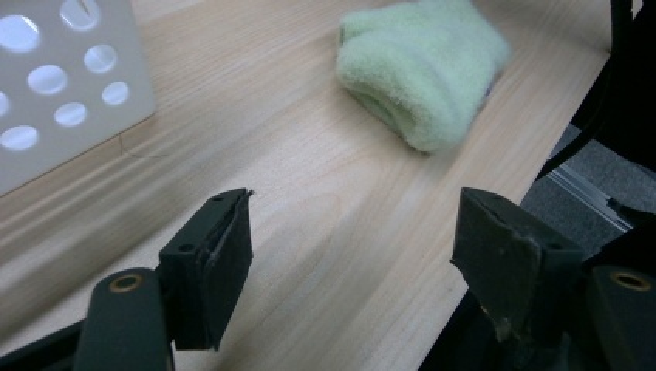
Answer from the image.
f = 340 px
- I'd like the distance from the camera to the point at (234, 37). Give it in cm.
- Roughly 17.1 centimetres.
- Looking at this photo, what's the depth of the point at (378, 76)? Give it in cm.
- It's roughly 14.2 centimetres from the lens.
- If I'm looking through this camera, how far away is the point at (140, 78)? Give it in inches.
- 4.6 inches, roughly.
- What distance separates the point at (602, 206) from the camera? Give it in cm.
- 105.3 centimetres from the camera.
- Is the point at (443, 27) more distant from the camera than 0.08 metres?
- Yes.
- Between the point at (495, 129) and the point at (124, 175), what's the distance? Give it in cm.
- My estimate is 17.8 centimetres.
